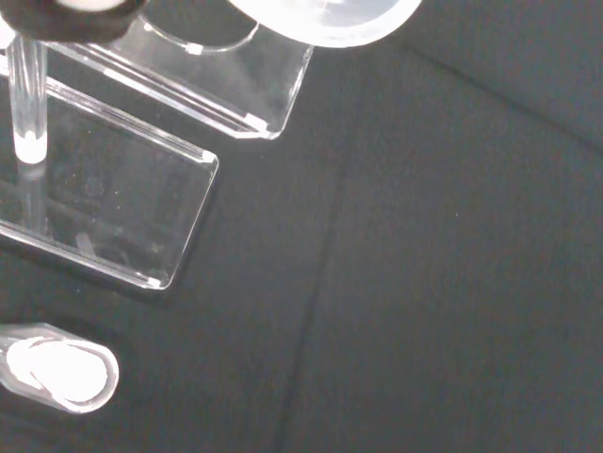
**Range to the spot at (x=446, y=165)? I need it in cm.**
46.2 centimetres

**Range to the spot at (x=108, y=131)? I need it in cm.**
35.5 centimetres

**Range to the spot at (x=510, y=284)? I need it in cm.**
45.2 centimetres

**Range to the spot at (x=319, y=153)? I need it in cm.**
41.6 centimetres

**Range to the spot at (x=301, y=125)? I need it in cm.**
41.6 centimetres

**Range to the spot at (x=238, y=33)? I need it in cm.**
41.8 centimetres

